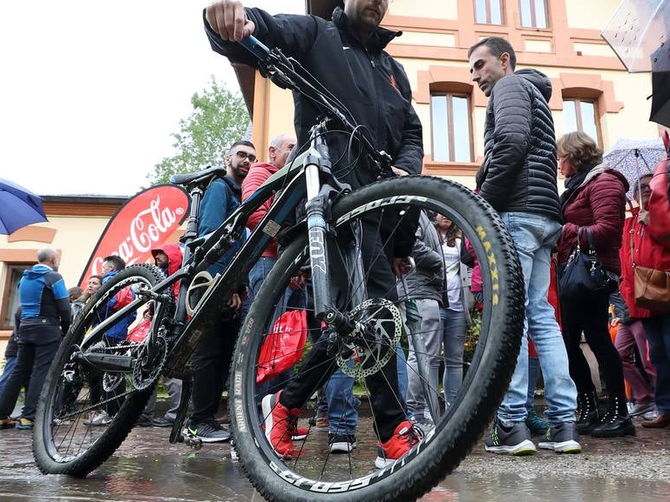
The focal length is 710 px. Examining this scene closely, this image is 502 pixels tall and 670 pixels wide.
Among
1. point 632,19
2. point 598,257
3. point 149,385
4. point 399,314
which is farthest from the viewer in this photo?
point 632,19

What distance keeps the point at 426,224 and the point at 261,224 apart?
1643 mm

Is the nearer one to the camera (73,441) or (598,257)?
(73,441)

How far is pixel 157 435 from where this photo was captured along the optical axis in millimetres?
5314

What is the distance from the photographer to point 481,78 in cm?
393

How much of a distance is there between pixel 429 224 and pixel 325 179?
5.79 feet

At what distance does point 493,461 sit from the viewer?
114 inches

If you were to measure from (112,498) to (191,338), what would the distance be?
57cm

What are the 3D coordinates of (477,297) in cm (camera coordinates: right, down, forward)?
(99, 32, 483)

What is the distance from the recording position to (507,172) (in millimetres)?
3378

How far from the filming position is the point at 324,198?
6.79 feet

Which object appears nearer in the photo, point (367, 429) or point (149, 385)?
point (149, 385)

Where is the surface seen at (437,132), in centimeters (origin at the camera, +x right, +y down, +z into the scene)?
(198, -226, 1363)

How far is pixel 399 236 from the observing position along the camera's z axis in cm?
230

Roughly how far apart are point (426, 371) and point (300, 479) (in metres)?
0.60

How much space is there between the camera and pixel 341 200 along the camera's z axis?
2066 mm

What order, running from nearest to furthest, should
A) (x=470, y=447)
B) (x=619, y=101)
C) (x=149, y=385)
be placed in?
1. (x=470, y=447)
2. (x=149, y=385)
3. (x=619, y=101)

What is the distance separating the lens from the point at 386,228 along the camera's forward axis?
212cm

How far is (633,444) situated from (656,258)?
3.82 feet

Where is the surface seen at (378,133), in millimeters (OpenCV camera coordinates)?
(165, -436, 2663)

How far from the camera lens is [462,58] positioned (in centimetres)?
1377

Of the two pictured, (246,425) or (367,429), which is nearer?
(246,425)

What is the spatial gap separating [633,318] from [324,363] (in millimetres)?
3521
